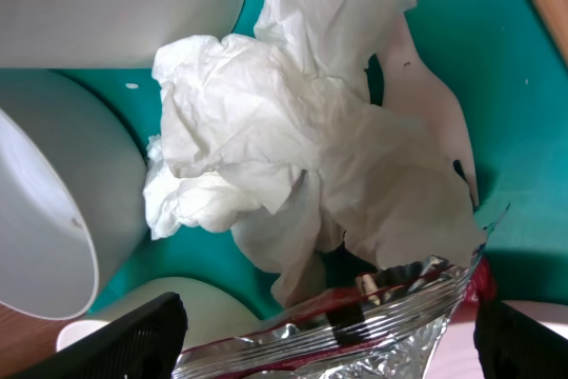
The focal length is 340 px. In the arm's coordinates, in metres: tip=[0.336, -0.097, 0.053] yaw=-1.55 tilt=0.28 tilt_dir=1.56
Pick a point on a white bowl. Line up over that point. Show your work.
White bowl: at (69, 167)
Spot straight below the gripper: (328, 310)
Offset right in the picture: about -0.096 m
Offset up in the picture: about 0.027 m
Picture right, in the arm's axes = (cos(yaw), sin(yaw)) = (cos(-1.55), sin(-1.55)) = (0.021, -1.000)
Picture up, in the arm's axes = (-sin(yaw), cos(yaw)) = (1.000, 0.021)
Move = offset right * picture right + offset up * picture up = -0.096 * (0.021, -1.000) + 0.027 * (1.000, 0.021) = (0.025, 0.097) m
New position = tip + move = (0.336, -0.097) + (0.025, 0.097) = (0.361, 0.000) m
Distance to move = sqrt(0.025^2 + 0.097^2) = 0.100 m
Lined up already (within 0.02 m)? 0.100 >= 0.02, so no
